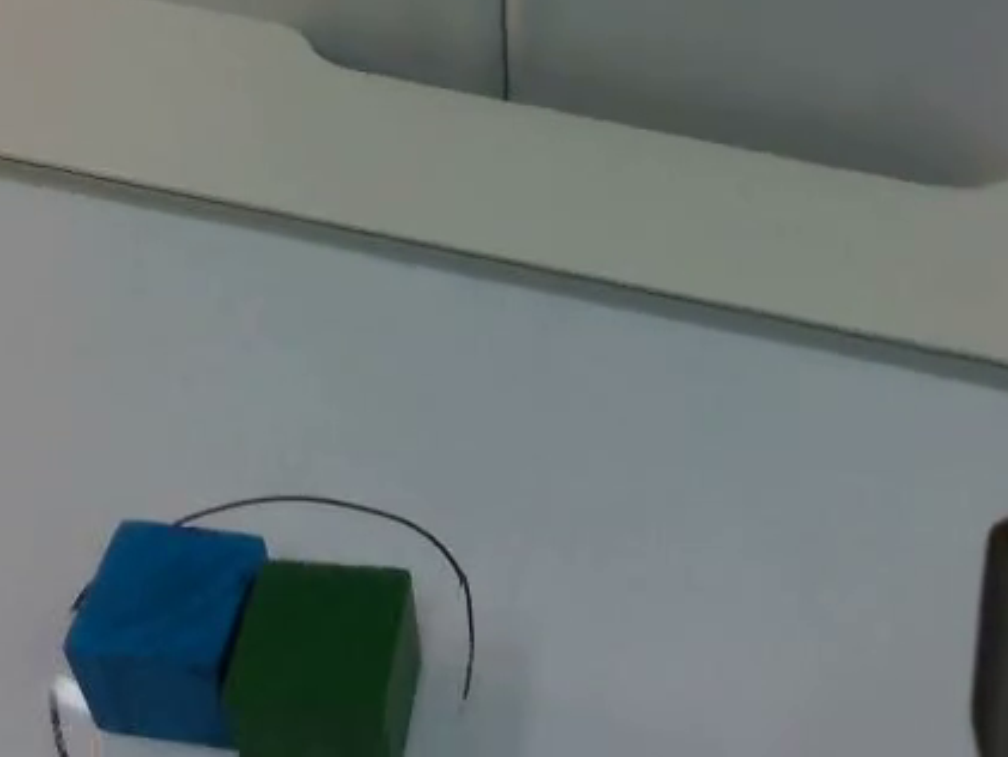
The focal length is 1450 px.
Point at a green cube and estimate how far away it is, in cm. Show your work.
Location: (322, 674)
Edges: (231, 658), (417, 658)
Span in the image = 417 − 231 = 186 px
True span ≈ 5.9 cm
Distance from the camera = focal length × true span / span in the image = 1450 × 5.9 / 186 = 46.0 cm
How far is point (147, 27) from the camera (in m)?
0.820
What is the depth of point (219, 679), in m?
0.440
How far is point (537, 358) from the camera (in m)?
0.601
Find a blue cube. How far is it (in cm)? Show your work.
Location: (152, 636)
Edges: (77, 614), (231, 642)
Span in the image = √((231 − 77)² + (642 − 614)²) = 157 px
True span ≈ 5.0 cm
Distance from the camera = focal length × true span / span in the image = 1450 × 5.0 / 157 = 46.2 cm
